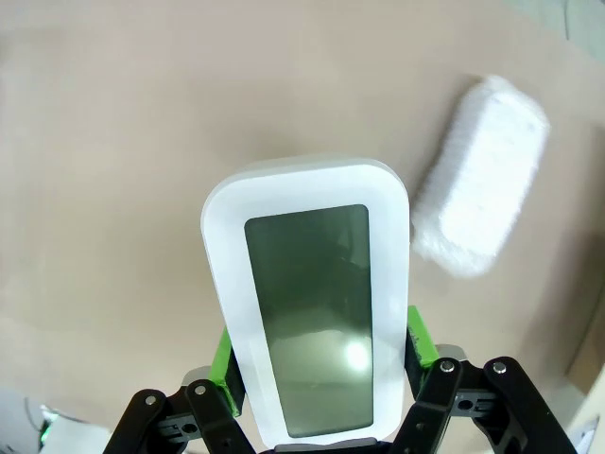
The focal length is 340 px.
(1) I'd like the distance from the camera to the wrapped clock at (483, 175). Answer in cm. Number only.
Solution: 24.6
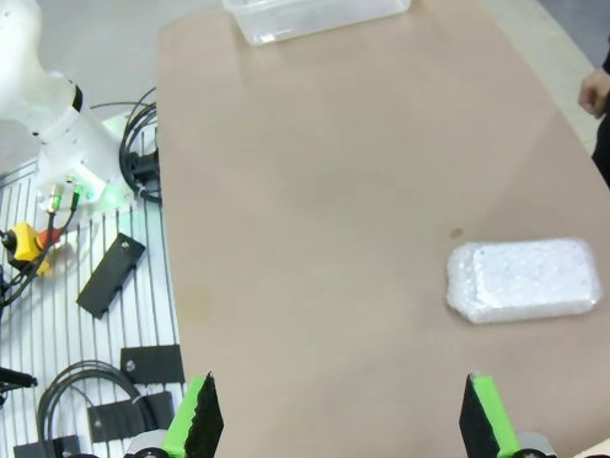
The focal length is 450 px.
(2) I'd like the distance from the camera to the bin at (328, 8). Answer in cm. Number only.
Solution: 66.1
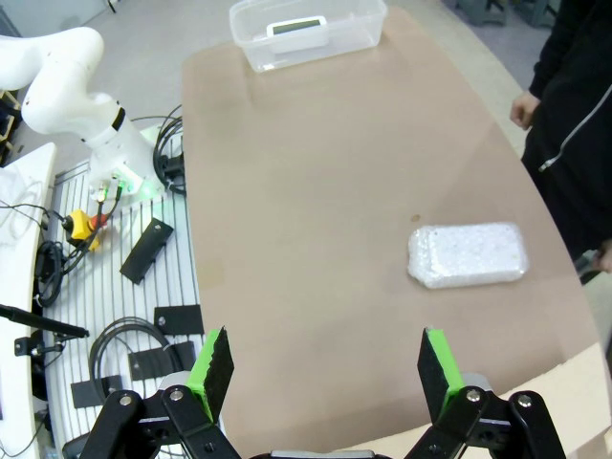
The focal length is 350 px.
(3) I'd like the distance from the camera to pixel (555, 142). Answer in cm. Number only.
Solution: 52.5
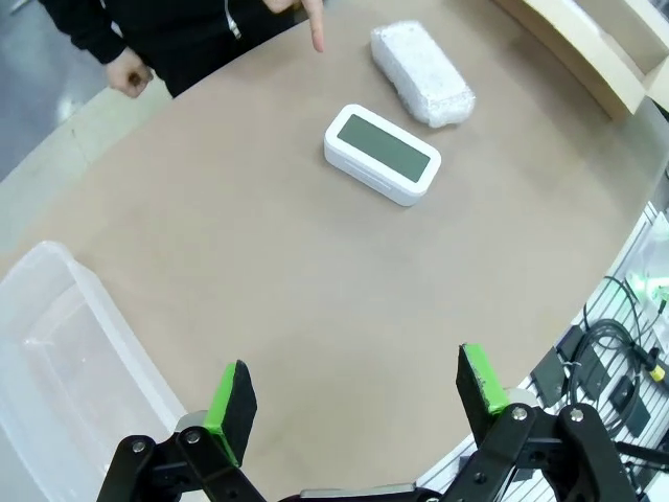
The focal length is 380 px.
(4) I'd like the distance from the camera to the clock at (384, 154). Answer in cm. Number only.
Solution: 42.7
